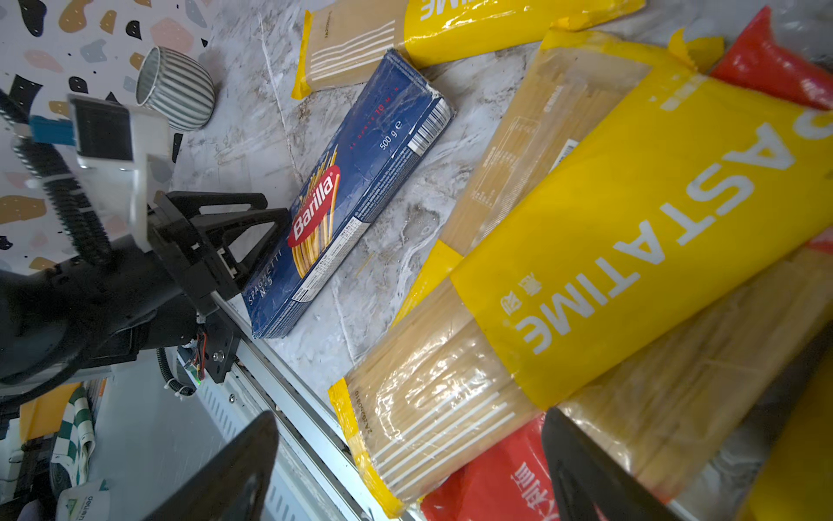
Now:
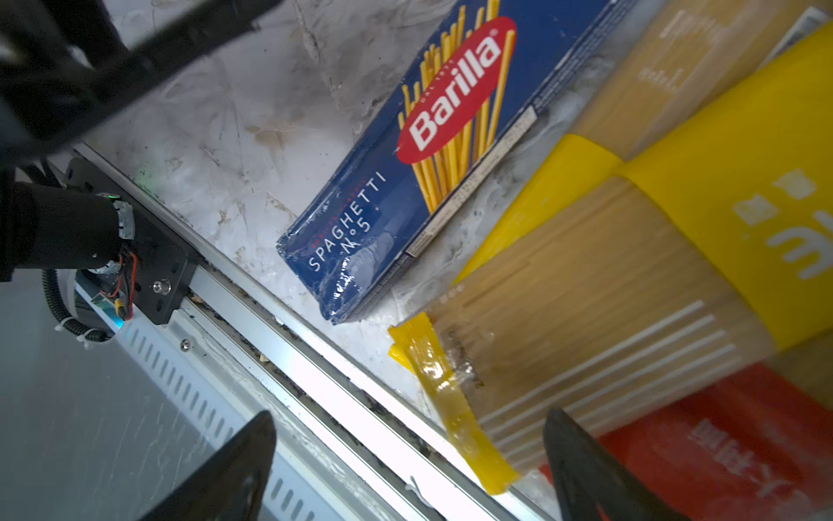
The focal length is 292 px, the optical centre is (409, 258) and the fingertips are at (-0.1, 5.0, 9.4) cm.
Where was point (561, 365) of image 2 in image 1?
[413, 418]
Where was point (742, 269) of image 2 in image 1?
[504, 347]
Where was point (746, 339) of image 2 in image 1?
[513, 399]
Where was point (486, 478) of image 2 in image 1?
[382, 504]
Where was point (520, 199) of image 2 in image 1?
[411, 287]
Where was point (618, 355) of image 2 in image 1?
[442, 411]
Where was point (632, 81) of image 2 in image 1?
[468, 200]
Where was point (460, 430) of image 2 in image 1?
[361, 465]
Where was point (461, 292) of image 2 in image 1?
[364, 362]
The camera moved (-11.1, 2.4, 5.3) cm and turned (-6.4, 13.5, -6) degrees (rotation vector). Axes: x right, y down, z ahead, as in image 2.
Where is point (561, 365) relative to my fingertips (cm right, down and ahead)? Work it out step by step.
Match in image 1: (413, 418)
Lens distortion: small
Corrected for the turn = (413, 418) rotated by (6.4, -13.5, 6) degrees = (330, 378)
Shift in x = 330 - 561 = -231 px
Pixels from centre = 330 - 409 = -79 px
Depth = (focal length * move right - pixels from centre * move ahead) / shift = (292 * (-11.1) - (-79) * 5.3) / (-231) = (-3241.2 - (-418.7)) / (-231) = -2822.5 / (-231) = 12.2 cm
Right of the camera ≈ 6.3 cm
Down from the camera ≈ 4.2 cm
From the fingertips = (right, down, depth) - fingertips = (6.3, 4.2, 12.2) - (-0.1, 5.0, 9.4) = (6.4, -0.8, 2.8) cm
Between the fingers? no
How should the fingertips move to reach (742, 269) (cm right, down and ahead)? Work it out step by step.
Match in image 1: (504, 347)
Lens distortion: small
Corrected for the turn = (504, 347) rotated by (6.4, -13.5, 6) degrees = (423, 315)
Shift in x = 423 - 742 = -319 px
Pixels from centre = 423 - 409 = 14 px
Depth = (focal length * move right - pixels from centre * move ahead) / shift = (292 * (-11.1) - 14 * 5.3) / (-319) = (-3241.2 - 74.2) / (-319) = -3315.4 / (-319) = 10.4 cm
Right of the camera = (x - centre x) * depth / focal length = (742 - 409) * 10.4 / 292 = 11.9 cm
Down from the camera = (y - centre y) * depth / focal length = (269 - 258) * 10.4 / 292 = 0.4 cm
From the fingertips = (right, down, depth) - fingertips = (11.9, 0.4, 10.4) - (-0.1, 5.0, 9.4) = (12.0, -4.6, 1.0) cm
Between the fingers? no
